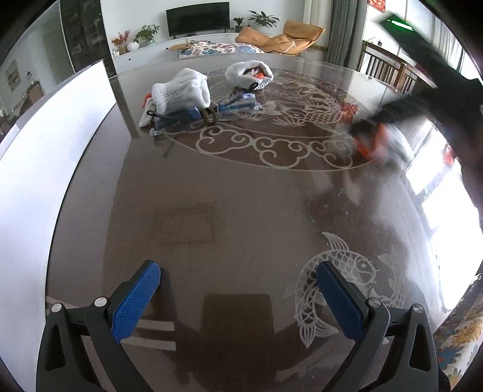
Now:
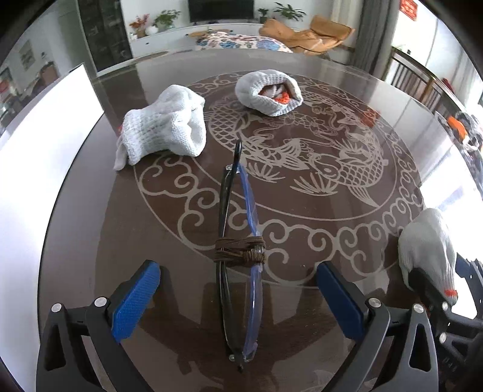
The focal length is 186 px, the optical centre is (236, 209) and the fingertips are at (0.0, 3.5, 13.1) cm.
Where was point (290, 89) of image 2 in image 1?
[263, 70]
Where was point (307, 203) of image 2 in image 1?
[284, 130]
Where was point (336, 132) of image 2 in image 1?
[302, 97]
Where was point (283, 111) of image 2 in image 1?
[260, 85]
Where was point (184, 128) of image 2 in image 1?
[198, 89]
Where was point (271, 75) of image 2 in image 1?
[249, 62]
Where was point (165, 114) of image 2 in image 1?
[184, 82]
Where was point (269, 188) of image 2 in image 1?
[256, 123]
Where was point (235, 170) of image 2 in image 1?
[232, 116]
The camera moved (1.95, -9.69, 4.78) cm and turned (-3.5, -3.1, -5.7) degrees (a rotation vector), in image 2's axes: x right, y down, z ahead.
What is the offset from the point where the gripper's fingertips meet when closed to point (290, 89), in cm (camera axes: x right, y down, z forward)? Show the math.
Same point in image 1: (263, 70)
Lens distortion: too large to triangulate
Depth by eye: about 17.6 cm
Right of the camera: about 6.3 cm
Down from the camera: about -13.9 cm
From the fingertips = (right, down, depth) - fingertips = (6.3, -13.9, 17.6) - (0.0, 3.5, 13.1) = (6.3, -17.4, 4.5) cm
If I closed now, would that point be between the fingertips? no
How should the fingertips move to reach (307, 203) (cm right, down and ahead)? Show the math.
Same point in image 1: (284, 130)
Lens distortion: too large to triangulate
Depth by eye: about 14.6 cm
Right of the camera: about 5.9 cm
Down from the camera: about -0.5 cm
From the fingertips = (right, down, depth) - fingertips = (5.9, -0.5, 14.6) - (0.0, 3.5, 13.1) = (5.9, -4.0, 1.5) cm
If I closed now, would that point be between the fingertips? no
